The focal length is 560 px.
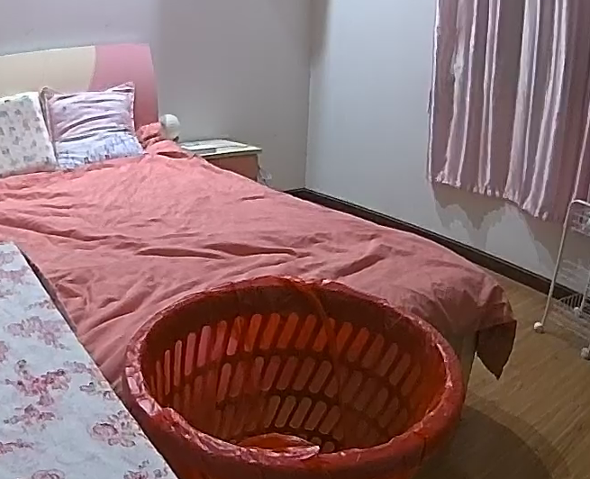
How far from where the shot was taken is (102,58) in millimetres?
2455

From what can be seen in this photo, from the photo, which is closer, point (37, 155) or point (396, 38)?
point (37, 155)

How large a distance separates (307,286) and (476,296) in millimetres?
858

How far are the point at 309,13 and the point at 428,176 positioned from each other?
1.290 m

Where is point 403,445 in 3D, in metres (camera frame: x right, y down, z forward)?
(0.071, 0.129, 0.333)

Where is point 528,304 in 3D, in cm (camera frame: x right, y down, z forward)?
(104.1, 25.1, 231.8)

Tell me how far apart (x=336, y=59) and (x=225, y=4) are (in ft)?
2.418

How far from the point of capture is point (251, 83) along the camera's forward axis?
313.3 centimetres

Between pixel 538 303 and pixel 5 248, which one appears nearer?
pixel 5 248

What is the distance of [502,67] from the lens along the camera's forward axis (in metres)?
2.409

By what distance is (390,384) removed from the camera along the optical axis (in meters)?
0.523

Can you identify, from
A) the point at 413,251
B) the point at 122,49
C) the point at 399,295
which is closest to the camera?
the point at 399,295

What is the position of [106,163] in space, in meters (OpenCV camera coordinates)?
(-0.782, -0.344, 2.254)

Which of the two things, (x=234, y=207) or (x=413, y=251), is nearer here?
(x=413, y=251)

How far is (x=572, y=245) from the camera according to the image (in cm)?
228.0

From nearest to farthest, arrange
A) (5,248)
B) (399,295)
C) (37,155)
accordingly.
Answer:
(5,248)
(399,295)
(37,155)

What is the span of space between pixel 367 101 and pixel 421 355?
2.808 metres

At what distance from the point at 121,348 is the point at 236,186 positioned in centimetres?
116.4

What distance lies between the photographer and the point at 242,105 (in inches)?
123.34

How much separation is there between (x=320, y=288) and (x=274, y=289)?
4.6 centimetres

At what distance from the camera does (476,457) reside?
4.389 ft

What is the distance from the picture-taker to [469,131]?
260.3 centimetres

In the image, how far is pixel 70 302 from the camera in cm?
104.5
